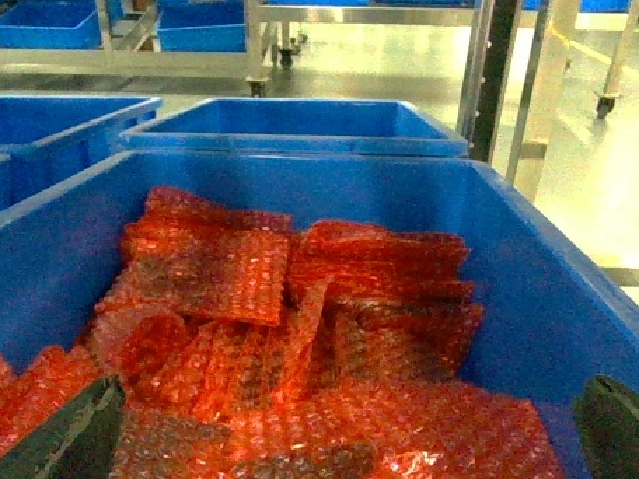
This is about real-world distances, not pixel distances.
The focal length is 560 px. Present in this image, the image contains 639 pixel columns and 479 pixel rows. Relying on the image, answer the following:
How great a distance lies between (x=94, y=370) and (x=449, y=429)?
0.633ft

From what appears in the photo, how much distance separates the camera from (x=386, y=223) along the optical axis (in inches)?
21.97

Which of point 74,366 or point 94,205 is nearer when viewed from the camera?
point 74,366

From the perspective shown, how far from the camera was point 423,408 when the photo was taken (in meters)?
0.277

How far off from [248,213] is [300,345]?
0.202m

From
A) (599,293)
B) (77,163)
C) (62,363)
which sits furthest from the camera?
(77,163)

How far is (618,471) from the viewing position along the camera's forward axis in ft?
0.297

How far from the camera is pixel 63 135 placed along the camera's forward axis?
634mm

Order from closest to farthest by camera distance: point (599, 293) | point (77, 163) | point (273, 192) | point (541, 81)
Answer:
point (599, 293)
point (273, 192)
point (77, 163)
point (541, 81)

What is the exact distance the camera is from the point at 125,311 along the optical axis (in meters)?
0.386

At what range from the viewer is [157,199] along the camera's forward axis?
1.686 ft

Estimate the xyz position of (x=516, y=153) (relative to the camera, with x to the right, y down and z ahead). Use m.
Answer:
(0.280, -0.122, 0.824)

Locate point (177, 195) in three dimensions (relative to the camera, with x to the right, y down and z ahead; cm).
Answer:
(-13.2, -4.0, 51.8)

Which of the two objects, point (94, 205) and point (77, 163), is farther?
point (77, 163)

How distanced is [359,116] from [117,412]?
36.15 inches

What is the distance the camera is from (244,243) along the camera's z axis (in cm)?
47.6

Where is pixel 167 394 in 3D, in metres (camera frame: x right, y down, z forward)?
(-0.084, 0.085, 0.302)

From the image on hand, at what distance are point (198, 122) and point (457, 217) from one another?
45.6cm

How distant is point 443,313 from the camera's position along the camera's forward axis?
1.463 ft

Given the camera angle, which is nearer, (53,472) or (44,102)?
(53,472)

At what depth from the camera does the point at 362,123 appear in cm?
97.8

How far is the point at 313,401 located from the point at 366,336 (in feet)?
0.412

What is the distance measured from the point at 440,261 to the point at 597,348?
22.3 cm
